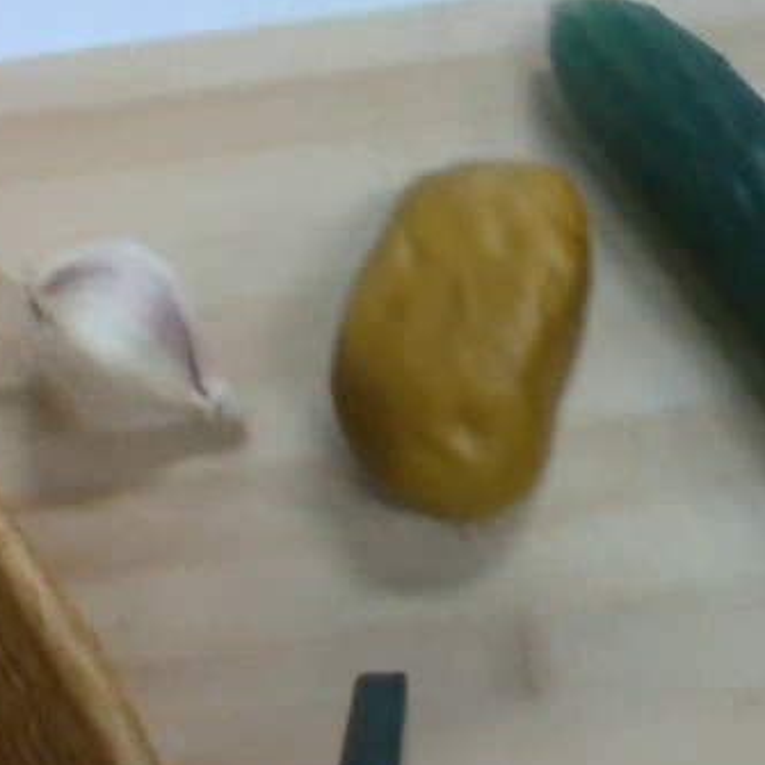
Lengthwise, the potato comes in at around 0.089 meters.
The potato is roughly 0.056 meters across.
